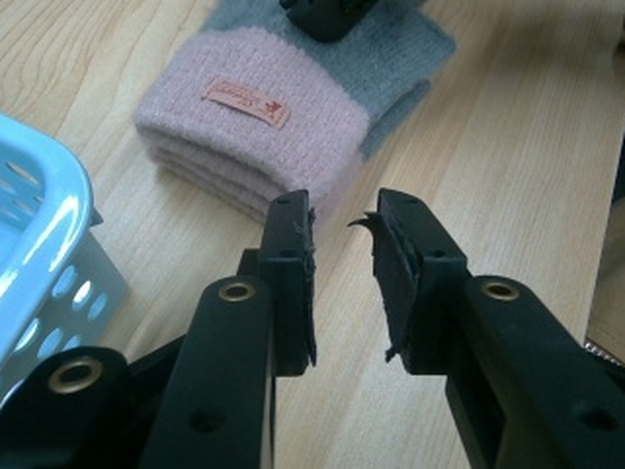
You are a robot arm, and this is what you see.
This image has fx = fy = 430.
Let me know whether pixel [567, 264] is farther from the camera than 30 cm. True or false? False.
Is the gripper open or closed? Partly open
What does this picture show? A black two-fingered gripper with worn pads reaches over a light wooden surface, with a folded pink and grey-blue knitted item ahead of it and a light blue plastic basket on the left.
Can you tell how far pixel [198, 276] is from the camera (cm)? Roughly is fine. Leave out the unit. 17
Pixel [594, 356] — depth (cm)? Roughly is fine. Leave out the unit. 6
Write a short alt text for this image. Black robot gripper in front of a folded pink and grey-blue knit on a wooden table, beside a blue basket.
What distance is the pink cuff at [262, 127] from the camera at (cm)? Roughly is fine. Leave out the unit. 15
